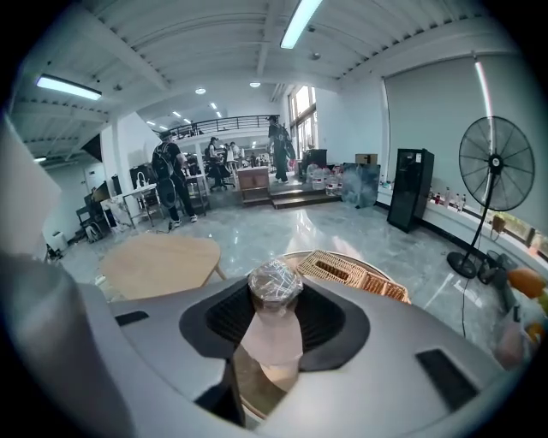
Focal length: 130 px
**does the surface at (332,190) sit further than 160 cm away from the lens
Yes or no?**
yes

**For this photo, is the surface at (262,249) or the surface at (296,148) closer to the camera?**
surface at (262,249)

**Let me know the depth of the surface at (172,216). (Unit: centimeters)**
205

**how far away is the surface at (320,145) from the camera in this shot
(Unit: centimeters)**
412

**Now find how far the surface at (296,148) is from the surface at (262,249). (Unit: centimeters)**
617

**Out of the surface at (227,192) and the surface at (174,204), which is closer in?**
surface at (174,204)

**Straight-line distance, the surface at (332,190) to the surface at (174,204)? (Unit: centimeters)**
319

